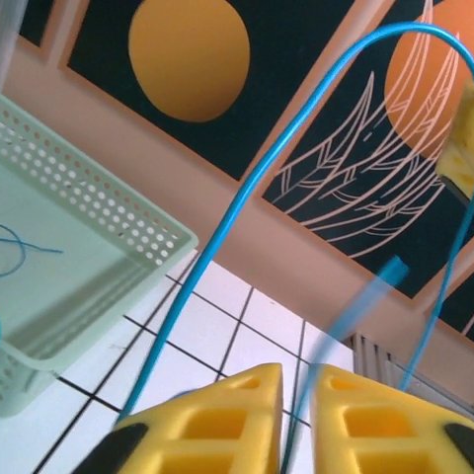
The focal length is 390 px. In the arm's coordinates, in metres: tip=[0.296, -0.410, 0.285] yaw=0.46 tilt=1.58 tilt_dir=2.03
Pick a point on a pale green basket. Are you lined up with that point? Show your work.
Pale green basket: pixel (124, 212)
Spot straight below the gripper: below the image
Gap right in the image ≈ -0.114 m
Gap up in the image ≈ 0.378 m
Image right, in the arm's axes = (cos(yaw), sin(yaw)) = (cos(0.46), sin(0.46)) = (0.896, 0.444)
Image up, in the arm's axes = (-sin(yaw), cos(yaw)) = (-0.444, 0.896)
Move = gap right × image right + gap up × image up = -0.114 × (0.896, 0.444) + 0.378 × (-0.444, 0.896) = (-0.270, 0.288) m
Target = tip + move = (0.296, -0.410) + (-0.270, 0.288) = (0.026, -0.122) m
Distance to move = √((-0.270)² + 0.288²) = 0.395 m
Lined up (within 0.02 m)? 0.395 ≥ 0.02, so no
